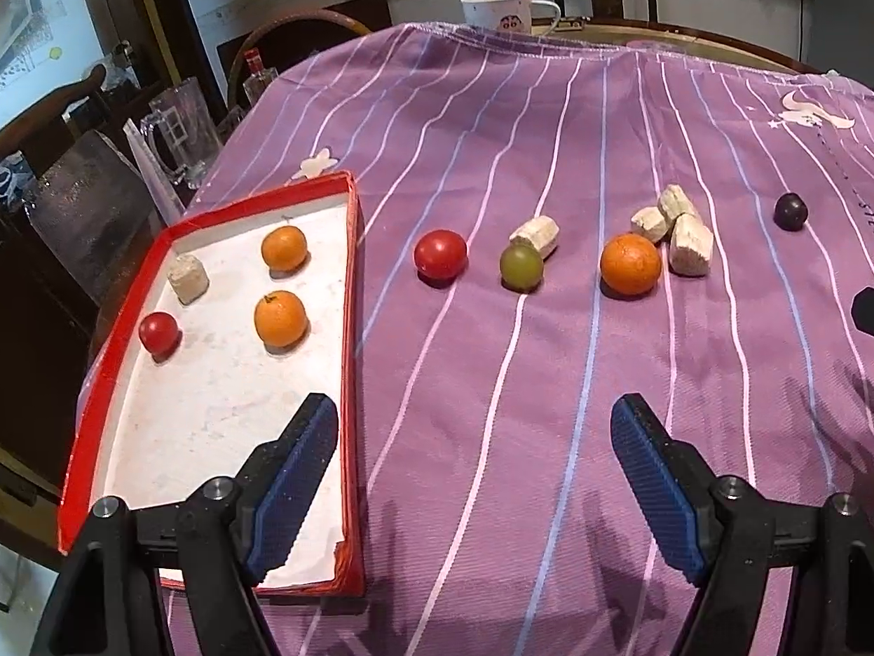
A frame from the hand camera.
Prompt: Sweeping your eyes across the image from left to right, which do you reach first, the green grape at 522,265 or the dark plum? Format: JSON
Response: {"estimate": "the green grape"}

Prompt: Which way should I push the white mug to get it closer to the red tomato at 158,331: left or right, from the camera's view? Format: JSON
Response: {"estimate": "left"}

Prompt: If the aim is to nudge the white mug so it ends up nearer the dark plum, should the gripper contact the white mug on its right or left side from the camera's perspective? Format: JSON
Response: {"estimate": "left"}

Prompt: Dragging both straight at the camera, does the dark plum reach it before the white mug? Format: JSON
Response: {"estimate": "yes"}

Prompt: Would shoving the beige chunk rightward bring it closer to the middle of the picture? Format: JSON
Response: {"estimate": "yes"}

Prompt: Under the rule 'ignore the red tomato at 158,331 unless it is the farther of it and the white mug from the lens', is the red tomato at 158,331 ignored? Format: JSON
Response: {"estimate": "yes"}

